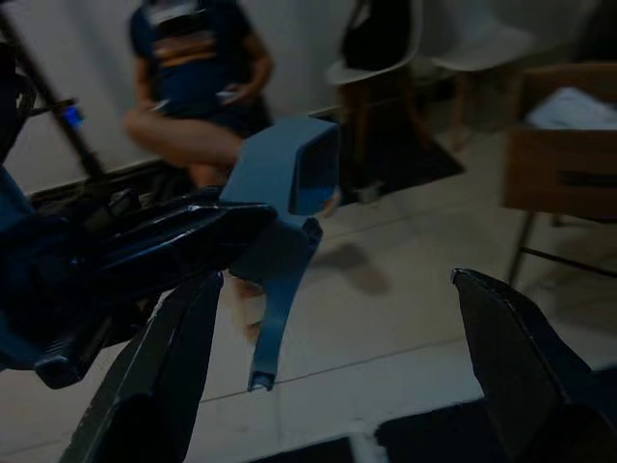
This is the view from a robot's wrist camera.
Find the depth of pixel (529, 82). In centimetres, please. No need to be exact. 88
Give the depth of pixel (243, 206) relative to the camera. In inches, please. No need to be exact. 6
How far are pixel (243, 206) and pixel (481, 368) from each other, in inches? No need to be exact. 4
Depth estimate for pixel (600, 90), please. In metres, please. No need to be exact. 0.85
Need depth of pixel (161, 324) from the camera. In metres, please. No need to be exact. 0.08
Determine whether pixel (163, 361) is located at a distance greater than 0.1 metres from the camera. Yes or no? no
